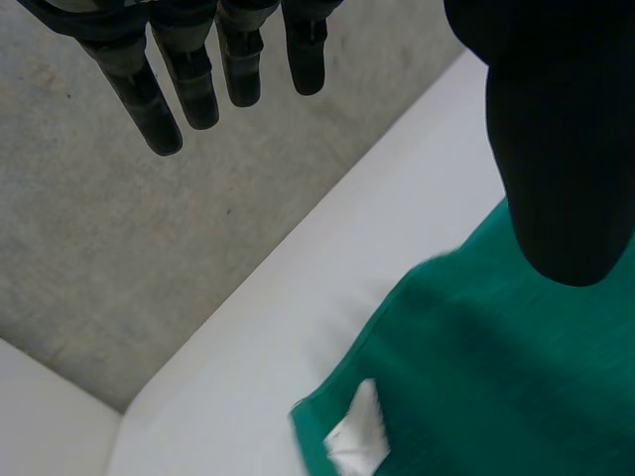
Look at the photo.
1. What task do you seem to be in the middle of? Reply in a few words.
Handling a piece of fabric
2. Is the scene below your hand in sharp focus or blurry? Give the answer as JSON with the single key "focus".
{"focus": "blurry"}
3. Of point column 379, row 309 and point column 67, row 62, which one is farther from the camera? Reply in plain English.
Looking at point column 67, row 62 and point column 379, row 309, the one further back is point column 67, row 62.
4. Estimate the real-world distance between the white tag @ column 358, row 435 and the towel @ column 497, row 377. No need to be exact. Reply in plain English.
A string stretched from the white tag @ column 358, row 435 to the towel @ column 497, row 377 would measure 9 cm.
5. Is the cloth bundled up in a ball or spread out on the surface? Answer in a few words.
Spread out
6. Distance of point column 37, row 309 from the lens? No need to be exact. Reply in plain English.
The range from the camera to point column 37, row 309 is 58 cm.
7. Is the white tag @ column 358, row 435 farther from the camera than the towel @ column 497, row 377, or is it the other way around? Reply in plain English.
Of the white tag @ column 358, row 435 and the towel @ column 497, row 377, the more remote from the camera is the white tag.
